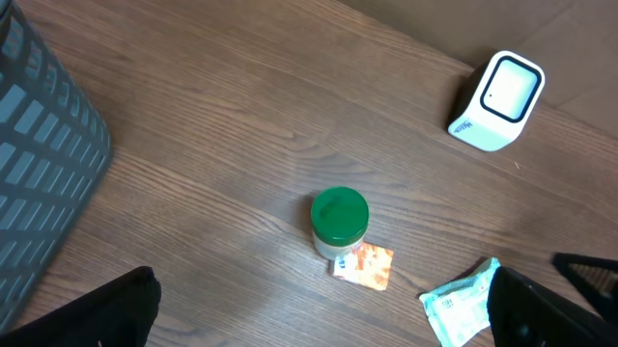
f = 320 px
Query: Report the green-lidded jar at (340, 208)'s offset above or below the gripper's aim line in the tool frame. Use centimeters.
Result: You'd move 11.9 cm down.
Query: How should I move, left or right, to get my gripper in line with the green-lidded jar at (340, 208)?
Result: I'd say right.
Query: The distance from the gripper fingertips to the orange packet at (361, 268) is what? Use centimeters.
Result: That's about 32.8 cm.
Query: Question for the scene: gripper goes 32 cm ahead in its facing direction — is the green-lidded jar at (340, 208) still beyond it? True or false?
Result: false
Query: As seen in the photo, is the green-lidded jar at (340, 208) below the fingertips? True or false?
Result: False.
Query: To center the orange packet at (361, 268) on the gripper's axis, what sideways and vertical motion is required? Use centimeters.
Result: It's 6.7 cm right and 21.5 cm down.
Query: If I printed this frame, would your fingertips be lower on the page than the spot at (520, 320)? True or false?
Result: False.
